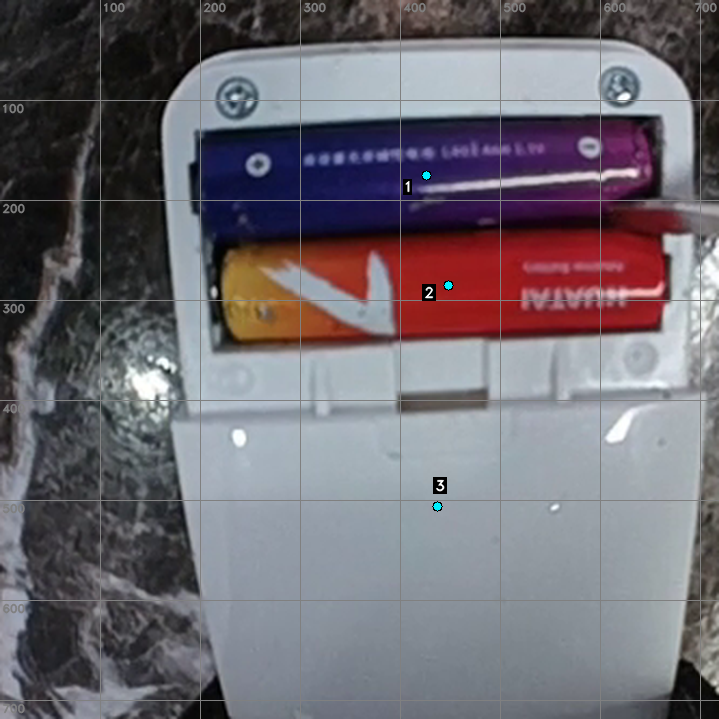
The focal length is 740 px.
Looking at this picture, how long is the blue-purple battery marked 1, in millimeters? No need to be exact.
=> 45
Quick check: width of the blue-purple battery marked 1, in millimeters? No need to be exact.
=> 10
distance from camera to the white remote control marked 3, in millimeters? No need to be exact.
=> 72
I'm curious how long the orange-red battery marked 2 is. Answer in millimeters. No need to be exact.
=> 43
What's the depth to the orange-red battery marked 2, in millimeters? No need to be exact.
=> 69
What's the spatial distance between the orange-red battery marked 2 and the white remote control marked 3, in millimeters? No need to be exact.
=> 22
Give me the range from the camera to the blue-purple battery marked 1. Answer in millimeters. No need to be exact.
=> 67
